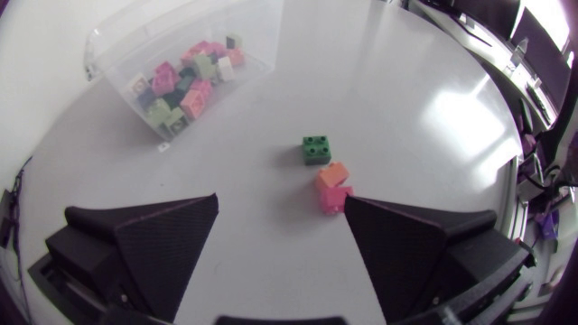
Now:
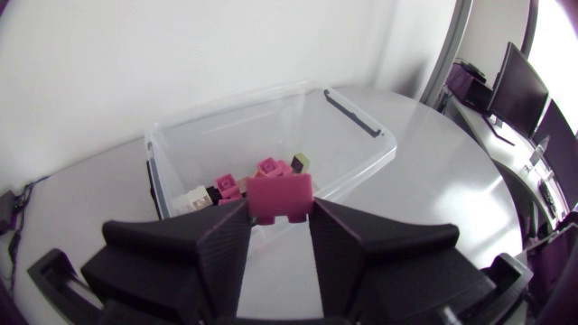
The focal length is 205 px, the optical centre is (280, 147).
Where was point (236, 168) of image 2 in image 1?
[172, 56]
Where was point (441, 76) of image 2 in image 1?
out of view
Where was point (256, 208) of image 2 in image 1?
moved
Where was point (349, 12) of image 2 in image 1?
out of view
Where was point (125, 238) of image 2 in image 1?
on the gripper
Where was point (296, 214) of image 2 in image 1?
moved
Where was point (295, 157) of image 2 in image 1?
[227, 37]
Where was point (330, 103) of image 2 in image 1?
out of view
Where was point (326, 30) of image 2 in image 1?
out of view
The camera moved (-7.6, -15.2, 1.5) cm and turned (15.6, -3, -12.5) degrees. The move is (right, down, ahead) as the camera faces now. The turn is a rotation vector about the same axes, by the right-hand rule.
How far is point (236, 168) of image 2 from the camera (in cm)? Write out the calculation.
In image 1: (172, 56)
Lens distortion: too large to triangulate
Depth by eye ≈ 35.4 cm
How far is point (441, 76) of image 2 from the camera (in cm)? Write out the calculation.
In image 1: out of view, so can't triangulate
Depth by eye ≈ 65.0 cm
